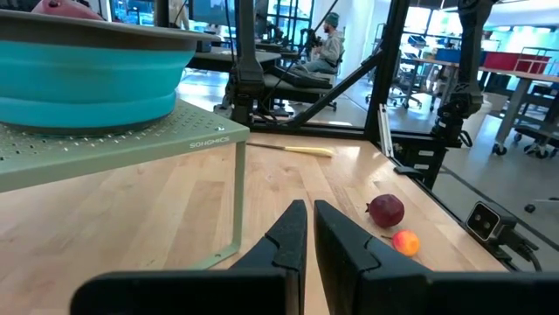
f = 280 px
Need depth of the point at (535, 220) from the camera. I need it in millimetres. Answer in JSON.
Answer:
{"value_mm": 2367}
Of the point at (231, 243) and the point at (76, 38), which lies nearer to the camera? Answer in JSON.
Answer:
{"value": "point at (76, 38)"}
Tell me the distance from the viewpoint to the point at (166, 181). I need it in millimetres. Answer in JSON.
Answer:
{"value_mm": 469}
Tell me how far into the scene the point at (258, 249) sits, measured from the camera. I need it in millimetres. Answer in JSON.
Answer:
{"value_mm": 68}
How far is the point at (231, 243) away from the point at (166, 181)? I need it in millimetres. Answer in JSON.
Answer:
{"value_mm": 195}
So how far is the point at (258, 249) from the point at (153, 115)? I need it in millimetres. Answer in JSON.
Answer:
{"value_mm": 205}
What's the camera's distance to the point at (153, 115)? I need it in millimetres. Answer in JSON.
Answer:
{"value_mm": 236}
